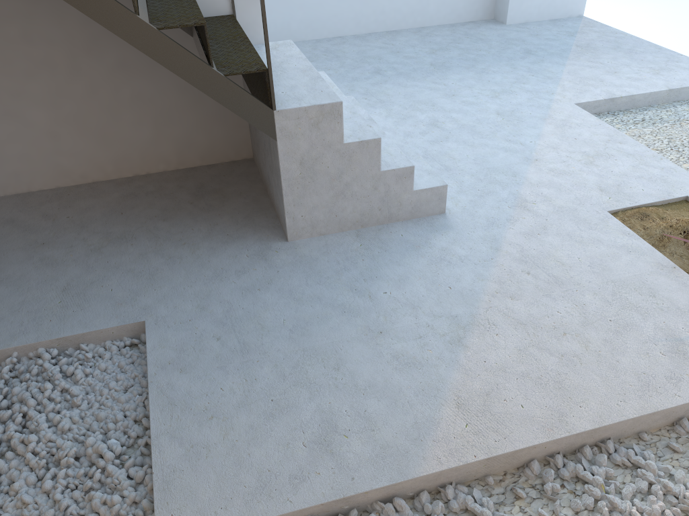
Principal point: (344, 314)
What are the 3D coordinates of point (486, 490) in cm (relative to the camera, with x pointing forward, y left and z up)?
(215, -51, -64)

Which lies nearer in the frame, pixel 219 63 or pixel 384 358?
pixel 384 358

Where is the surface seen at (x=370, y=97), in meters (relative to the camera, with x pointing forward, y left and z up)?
(4.95, -0.22, 1.81)

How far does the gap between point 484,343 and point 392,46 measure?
454cm

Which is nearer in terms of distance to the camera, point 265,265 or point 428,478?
point 428,478

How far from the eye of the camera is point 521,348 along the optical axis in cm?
255

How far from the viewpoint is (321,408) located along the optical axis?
7.63 feet

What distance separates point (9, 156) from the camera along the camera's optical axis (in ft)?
12.0

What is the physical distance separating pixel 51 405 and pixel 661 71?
17.9 feet

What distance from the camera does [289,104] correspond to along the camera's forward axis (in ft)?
9.38

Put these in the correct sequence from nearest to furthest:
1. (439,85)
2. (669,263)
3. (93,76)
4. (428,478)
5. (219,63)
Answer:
(428,478) < (219,63) < (669,263) < (93,76) < (439,85)

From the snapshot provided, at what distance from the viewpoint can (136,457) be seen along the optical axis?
7.54 feet

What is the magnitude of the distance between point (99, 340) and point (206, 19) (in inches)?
78.7

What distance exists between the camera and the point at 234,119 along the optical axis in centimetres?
393

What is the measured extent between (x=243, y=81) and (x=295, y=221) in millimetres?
1189

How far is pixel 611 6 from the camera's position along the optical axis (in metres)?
10.1

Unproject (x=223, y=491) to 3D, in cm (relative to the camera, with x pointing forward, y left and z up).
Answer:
(205, 42, -61)

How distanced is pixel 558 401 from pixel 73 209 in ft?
9.82

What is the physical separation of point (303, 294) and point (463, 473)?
1192mm

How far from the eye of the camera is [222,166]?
13.2 ft

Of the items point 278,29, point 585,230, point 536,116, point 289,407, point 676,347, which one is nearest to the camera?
point 289,407

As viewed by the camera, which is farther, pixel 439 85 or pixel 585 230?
pixel 439 85

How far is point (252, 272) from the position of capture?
10.0 ft
